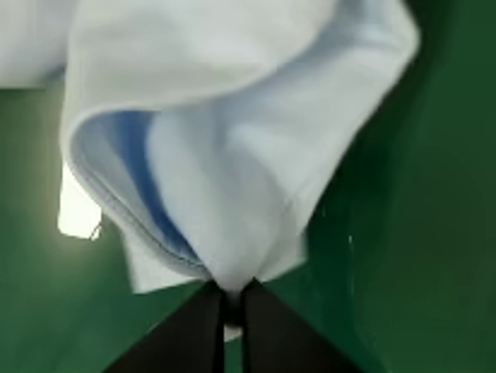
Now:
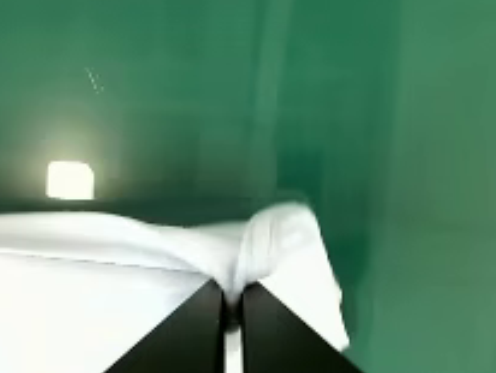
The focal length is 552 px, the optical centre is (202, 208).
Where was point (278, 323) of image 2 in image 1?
on the gripper
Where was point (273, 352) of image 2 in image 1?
on the gripper
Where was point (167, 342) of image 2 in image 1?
on the gripper
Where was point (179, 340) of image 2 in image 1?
on the gripper
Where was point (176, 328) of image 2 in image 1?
on the gripper
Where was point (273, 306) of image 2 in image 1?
on the gripper
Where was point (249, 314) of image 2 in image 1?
on the gripper
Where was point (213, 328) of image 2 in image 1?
on the gripper
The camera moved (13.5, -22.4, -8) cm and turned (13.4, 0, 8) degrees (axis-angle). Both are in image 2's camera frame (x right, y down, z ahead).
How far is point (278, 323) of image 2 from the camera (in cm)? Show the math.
Match in image 1: it moves with the camera, so can't triangulate
Estimated depth ~ 13.1 cm
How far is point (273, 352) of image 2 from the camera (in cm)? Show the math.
Match in image 1: it moves with the camera, so can't triangulate
Estimated depth ~ 11.7 cm
